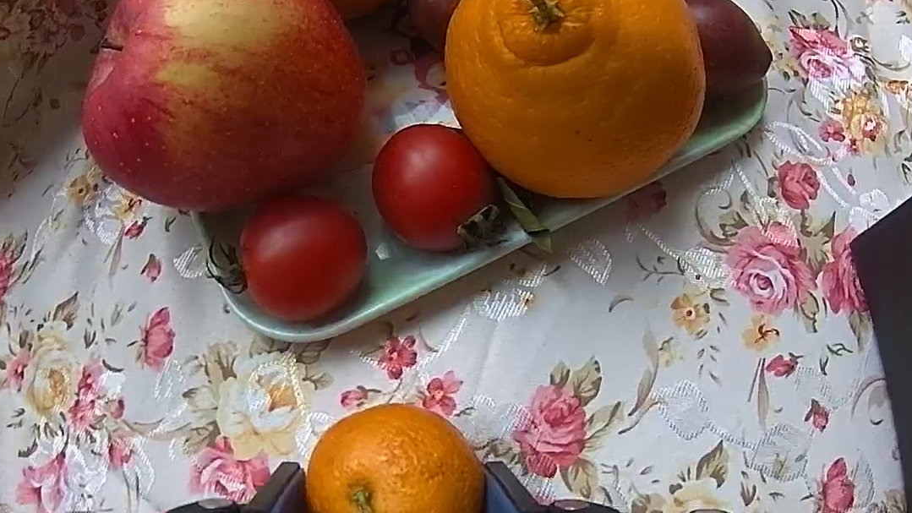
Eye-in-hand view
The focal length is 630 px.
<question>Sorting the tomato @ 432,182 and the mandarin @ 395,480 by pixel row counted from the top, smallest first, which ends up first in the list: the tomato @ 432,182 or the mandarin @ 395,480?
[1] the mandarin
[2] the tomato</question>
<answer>[2]</answer>
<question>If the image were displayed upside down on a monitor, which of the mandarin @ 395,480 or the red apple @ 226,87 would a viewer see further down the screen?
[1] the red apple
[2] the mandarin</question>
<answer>[1]</answer>
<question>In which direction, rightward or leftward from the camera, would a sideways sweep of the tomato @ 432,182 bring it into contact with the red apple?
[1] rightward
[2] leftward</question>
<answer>[2]</answer>
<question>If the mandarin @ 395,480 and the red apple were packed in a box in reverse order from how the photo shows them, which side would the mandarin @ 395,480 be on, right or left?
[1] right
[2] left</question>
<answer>[2]</answer>
